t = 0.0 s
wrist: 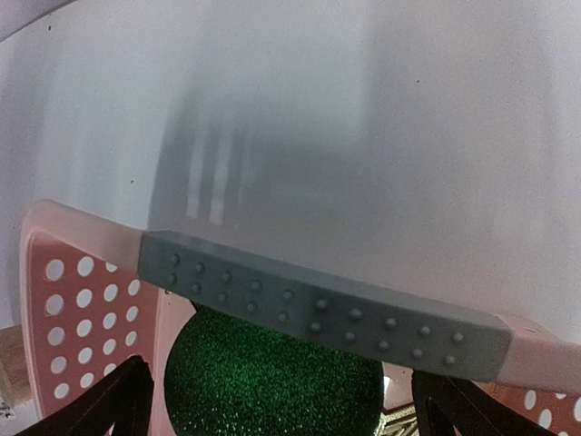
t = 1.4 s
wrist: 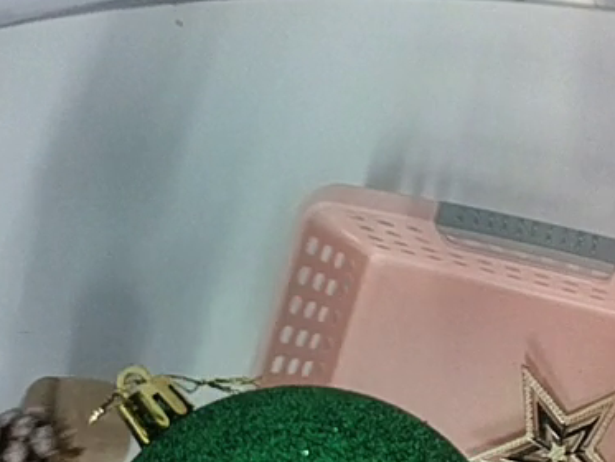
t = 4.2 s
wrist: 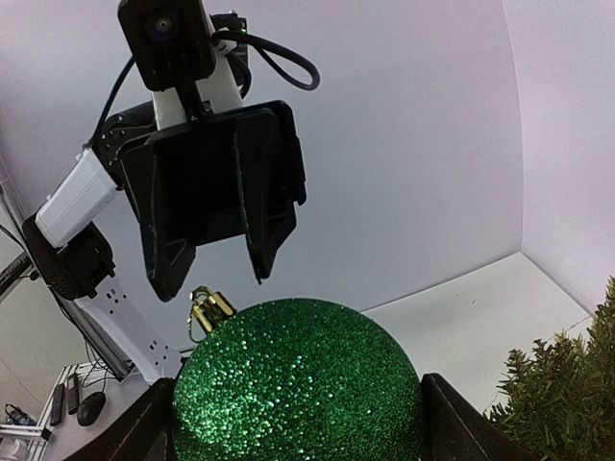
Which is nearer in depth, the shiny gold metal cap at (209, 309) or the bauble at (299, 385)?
bauble
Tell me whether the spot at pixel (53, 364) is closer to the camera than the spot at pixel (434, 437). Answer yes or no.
No
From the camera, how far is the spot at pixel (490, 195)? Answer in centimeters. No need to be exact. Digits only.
63
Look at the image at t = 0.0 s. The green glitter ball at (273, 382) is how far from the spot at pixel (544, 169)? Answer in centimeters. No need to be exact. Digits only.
14
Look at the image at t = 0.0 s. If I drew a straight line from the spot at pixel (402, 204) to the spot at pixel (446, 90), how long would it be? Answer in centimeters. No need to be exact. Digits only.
6
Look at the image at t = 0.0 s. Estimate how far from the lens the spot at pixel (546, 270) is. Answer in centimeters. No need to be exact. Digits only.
11
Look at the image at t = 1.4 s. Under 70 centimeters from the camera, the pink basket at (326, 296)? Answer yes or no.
Yes
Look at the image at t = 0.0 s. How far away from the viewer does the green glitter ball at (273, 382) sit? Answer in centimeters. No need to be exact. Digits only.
8
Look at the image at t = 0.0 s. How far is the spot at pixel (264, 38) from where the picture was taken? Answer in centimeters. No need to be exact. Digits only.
14
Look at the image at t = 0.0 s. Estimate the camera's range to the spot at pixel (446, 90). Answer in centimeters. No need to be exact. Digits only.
12
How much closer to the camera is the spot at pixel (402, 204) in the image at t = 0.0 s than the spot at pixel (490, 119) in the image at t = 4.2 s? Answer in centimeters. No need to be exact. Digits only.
43
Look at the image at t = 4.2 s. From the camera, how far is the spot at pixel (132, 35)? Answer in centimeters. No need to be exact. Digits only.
11
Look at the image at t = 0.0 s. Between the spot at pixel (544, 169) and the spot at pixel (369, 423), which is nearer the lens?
spot at pixel (369, 423)
